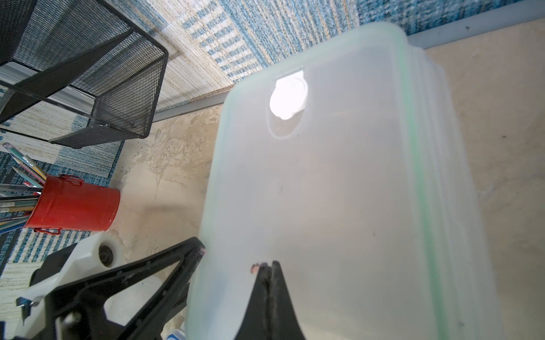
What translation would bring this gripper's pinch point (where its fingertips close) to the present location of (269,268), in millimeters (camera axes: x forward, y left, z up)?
(-5, 1, 7)

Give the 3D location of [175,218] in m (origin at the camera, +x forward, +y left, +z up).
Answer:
(0.297, 0.146, -0.072)

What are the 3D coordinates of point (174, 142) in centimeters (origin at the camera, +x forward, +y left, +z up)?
(36.7, 18.1, 4.7)

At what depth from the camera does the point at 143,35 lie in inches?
9.57

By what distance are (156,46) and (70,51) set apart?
0.20 meters

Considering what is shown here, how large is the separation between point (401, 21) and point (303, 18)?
0.323ft

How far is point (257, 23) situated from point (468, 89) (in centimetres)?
21.1

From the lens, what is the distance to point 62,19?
0.27 meters

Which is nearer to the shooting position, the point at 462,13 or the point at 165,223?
the point at 462,13

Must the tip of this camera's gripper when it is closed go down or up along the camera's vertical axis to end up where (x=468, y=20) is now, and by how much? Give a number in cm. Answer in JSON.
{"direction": "up", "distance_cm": 17.4}

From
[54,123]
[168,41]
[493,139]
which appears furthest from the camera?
[54,123]

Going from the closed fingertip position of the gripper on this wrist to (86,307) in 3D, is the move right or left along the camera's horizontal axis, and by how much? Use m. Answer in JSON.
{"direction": "left", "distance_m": 0.095}

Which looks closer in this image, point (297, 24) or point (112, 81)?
point (297, 24)

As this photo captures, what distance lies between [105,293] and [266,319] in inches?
4.09

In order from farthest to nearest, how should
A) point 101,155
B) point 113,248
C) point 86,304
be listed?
point 101,155 > point 113,248 > point 86,304

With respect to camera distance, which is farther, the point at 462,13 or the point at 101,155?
the point at 101,155

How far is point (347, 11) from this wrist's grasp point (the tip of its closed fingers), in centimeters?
23.6

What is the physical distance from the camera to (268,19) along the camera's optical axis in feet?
0.72

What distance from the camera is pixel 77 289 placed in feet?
0.34

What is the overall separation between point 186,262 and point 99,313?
0.05 m

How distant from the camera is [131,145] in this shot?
0.49m

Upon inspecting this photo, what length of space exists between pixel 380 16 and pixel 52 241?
0.77m

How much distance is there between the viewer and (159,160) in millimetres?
380

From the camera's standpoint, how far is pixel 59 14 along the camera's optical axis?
26.4cm

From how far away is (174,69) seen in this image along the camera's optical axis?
0.33 meters

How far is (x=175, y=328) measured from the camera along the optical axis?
22.9 cm

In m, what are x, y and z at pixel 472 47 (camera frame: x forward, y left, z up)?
(0.148, -0.157, 0.087)
